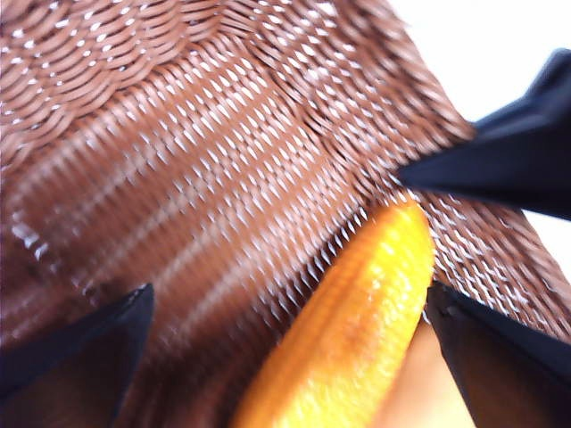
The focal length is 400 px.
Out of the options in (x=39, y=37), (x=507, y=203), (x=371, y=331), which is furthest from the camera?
(x=507, y=203)

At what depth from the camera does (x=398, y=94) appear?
0.188 m

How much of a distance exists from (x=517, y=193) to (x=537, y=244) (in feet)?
0.129

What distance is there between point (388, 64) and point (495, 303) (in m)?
0.136

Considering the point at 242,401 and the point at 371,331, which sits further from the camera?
the point at 242,401

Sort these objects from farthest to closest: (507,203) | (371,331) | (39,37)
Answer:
1. (507,203)
2. (39,37)
3. (371,331)

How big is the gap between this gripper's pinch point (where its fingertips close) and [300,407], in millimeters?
39

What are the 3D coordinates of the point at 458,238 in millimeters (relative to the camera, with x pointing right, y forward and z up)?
(85, 210, -12)

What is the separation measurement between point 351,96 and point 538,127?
3.12 inches

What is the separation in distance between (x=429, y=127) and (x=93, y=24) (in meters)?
0.147

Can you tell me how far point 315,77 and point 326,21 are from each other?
0.024m

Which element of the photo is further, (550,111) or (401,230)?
(401,230)

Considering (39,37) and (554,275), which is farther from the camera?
(554,275)

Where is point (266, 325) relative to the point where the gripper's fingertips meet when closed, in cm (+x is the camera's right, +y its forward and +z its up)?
(-1.2, 5.8, -2.5)

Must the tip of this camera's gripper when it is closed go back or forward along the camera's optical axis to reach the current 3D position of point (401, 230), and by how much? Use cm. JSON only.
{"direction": "forward", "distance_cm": 5.9}

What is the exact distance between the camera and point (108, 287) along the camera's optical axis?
167 millimetres

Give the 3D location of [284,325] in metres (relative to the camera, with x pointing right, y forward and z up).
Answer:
(-0.004, 0.192, -0.052)

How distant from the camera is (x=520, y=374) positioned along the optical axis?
0.255ft

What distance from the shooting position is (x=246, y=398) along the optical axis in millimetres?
155

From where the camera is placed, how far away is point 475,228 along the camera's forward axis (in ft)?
0.665

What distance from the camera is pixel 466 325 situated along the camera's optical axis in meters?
0.099

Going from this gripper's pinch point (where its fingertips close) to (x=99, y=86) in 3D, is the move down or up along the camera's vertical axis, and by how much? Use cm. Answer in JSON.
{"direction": "up", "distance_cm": 7.8}

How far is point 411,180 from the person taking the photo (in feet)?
0.642

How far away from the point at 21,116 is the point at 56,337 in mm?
112

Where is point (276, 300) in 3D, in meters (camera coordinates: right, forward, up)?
(-0.008, 0.193, -0.041)

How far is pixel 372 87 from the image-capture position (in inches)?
7.48

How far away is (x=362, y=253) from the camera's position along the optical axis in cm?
18.4
